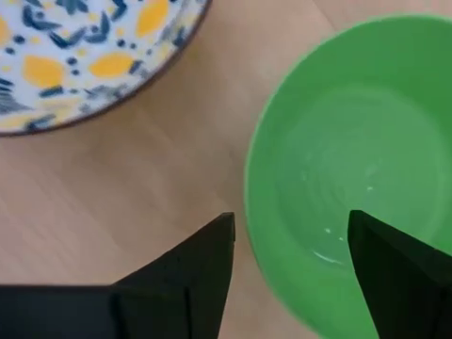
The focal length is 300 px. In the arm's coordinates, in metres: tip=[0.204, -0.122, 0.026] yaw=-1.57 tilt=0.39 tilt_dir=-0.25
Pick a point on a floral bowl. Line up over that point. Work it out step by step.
Floral bowl: pixel (57, 56)
Where the gripper would land: (272, 209)
Offset right in the image ≈ -0.093 m
Offset up in the image ≈ 0.067 m
Image right, in the arm's axes = (cos(yaw), sin(yaw)) = (cos(-1.57), sin(-1.57)) = (0.001, -1.000)
Image up, in the arm's axes = (-sin(yaw), cos(yaw)) = (1.000, 0.001)
Move = offset right × image right + offset up × image up = -0.093 × (0.001, -1.000) + 0.067 × (1.000, 0.001) = (0.067, 0.093) m
New position = tip + move = (0.204, -0.122) + (0.067, 0.093) = (0.271, -0.029) m
Length of the move = √(0.067² + 0.093²) = 0.115 m
Lined up to begin with (within 0.02 m)? 0.115 ≥ 0.02, so no
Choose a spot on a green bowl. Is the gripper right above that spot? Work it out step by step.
Green bowl: pixel (405, 135)
Where the gripper would land: (272, 209)
Offset right in the image ≈ 0.071 m
Offset up in the image ≈ 0.038 m
Image right, in the arm's axes = (cos(yaw), sin(yaw)) = (cos(-1.57), sin(-1.57)) = (0.001, -1.000)
Image up, in the arm's axes = (-sin(yaw), cos(yaw)) = (1.000, 0.001)
Move = offset right × image right + offset up × image up = 0.071 × (0.001, -1.000) + 0.038 × (1.000, 0.001) = (0.038, -0.071) m
New position = tip + move = (0.204, -0.122) + (0.038, -0.071) = (0.242, -0.193) m
Length of the move = √(0.038² + (-0.071)²) = 0.081 m
Lined up (within 0.02 m)? 0.081 ≥ 0.02, so no
